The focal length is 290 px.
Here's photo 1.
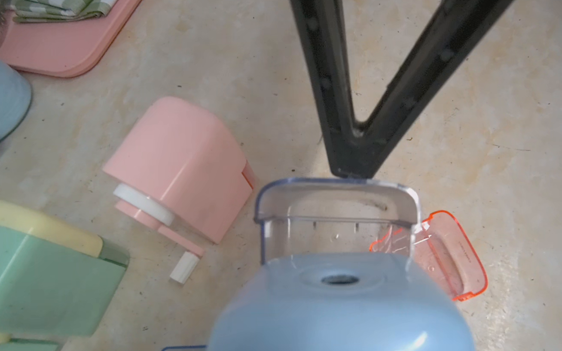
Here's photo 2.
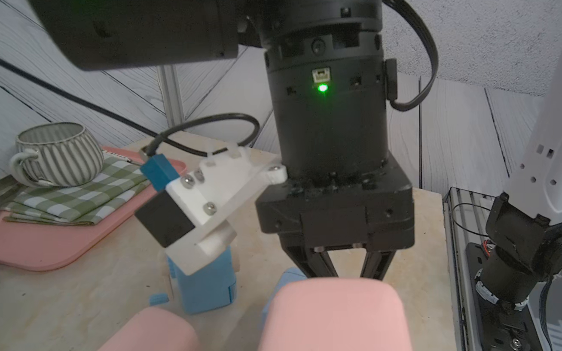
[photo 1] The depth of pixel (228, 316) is 5.1 centimeters.
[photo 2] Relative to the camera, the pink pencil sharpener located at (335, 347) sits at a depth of 7.6 centimeters.
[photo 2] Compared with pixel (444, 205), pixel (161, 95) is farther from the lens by 21.9 centimeters.
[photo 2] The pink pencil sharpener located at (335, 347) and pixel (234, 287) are 27.9 centimeters apart.
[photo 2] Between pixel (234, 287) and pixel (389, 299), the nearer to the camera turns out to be pixel (389, 299).
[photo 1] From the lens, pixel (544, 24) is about 27.4 centimeters away.
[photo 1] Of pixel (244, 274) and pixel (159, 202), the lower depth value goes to pixel (159, 202).
